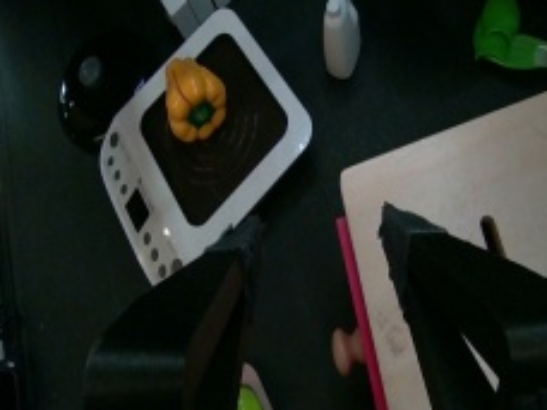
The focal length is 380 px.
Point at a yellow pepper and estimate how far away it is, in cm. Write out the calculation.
Pixel: (195, 97)
Edge pixels: (166, 99), (224, 99)
Apparent size = 224 - 166 = 58 px
Actual size ≈ 4.8 cm
Depth = focal length * actual size / apparent size = 380 * 4.8 / 58 = 31.4 cm
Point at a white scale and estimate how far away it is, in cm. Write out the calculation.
Pixel: (173, 200)
Edge pixels: (137, 93), (251, 206)
Apparent size = sqrt((251 - 137)^2 + (206 - 93)^2) = 161 px
Actual size ≈ 15.3 cm
Depth = focal length * actual size / apparent size = 380 * 15.3 / 161 = 36.1 cm
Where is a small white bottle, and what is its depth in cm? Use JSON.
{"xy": [341, 27], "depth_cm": 32.5}
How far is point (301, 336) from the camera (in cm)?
32.1
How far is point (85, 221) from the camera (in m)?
0.387
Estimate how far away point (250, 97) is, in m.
0.352
